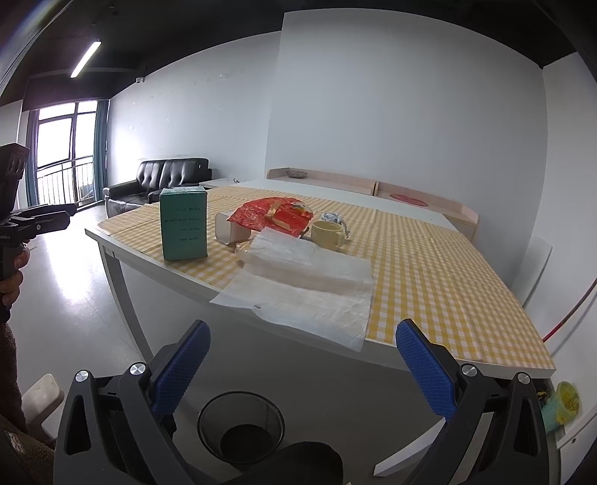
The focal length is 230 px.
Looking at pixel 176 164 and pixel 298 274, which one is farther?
pixel 176 164

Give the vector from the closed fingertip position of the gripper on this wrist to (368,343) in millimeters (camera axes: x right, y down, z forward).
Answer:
(80, 68, 131)

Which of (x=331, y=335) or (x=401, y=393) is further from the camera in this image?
(x=401, y=393)

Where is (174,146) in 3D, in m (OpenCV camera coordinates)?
(-1.799, -1.583, 2.647)

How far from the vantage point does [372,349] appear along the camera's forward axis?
260mm

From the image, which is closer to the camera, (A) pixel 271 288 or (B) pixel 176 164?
(A) pixel 271 288

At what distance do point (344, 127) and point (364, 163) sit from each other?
37.2 centimetres

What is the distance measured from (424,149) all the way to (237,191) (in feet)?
5.308

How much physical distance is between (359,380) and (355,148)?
1768mm

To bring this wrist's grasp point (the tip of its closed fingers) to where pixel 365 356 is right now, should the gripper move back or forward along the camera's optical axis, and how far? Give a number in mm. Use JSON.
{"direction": "forward", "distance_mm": 134}

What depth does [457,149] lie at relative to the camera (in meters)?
1.538

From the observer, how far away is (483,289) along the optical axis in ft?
1.366

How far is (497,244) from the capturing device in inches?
65.73

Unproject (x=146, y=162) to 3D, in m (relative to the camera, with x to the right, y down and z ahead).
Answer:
(-2.359, -1.439, 2.712)

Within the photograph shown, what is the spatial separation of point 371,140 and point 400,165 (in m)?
0.326

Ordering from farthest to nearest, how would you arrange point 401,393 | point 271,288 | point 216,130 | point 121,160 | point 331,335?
point 121,160
point 216,130
point 401,393
point 271,288
point 331,335

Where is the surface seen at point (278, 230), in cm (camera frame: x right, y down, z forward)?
(-4.4, -5.2, 43.4)

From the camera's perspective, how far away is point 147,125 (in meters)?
2.707

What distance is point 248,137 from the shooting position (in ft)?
7.427

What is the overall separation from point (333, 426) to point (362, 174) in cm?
185.8

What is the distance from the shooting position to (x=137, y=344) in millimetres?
685

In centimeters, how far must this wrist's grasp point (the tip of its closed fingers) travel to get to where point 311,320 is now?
15.8

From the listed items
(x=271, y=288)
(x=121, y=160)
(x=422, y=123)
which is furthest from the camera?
(x=121, y=160)

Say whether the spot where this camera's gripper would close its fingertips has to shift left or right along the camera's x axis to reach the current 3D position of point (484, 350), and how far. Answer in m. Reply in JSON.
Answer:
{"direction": "right", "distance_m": 0.271}

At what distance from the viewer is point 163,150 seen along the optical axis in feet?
9.005

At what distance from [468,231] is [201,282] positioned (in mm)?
1808

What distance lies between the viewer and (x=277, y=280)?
1.173ft
